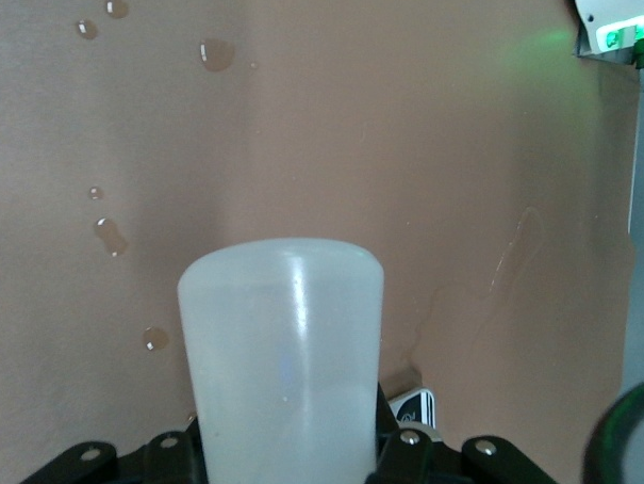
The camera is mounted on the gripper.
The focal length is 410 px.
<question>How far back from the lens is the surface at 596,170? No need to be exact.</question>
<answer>54 centimetres</answer>
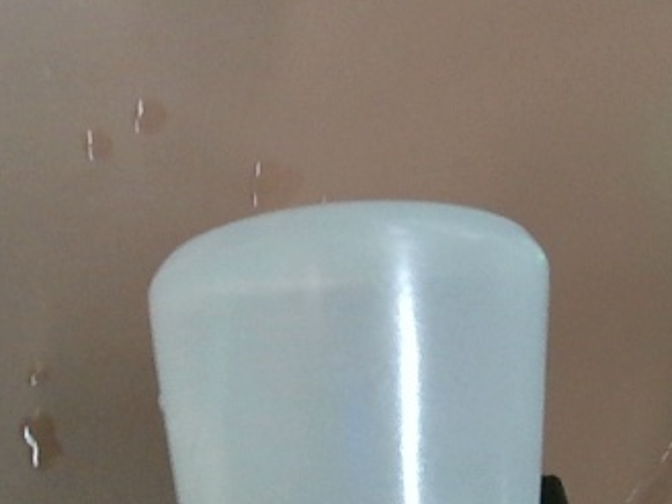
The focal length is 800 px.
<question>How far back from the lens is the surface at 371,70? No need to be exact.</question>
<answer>34 centimetres</answer>
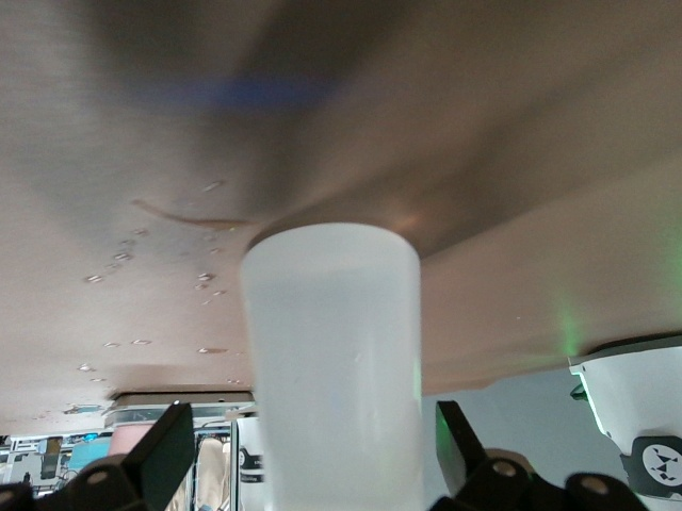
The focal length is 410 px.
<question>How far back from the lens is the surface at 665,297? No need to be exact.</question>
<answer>28 centimetres</answer>
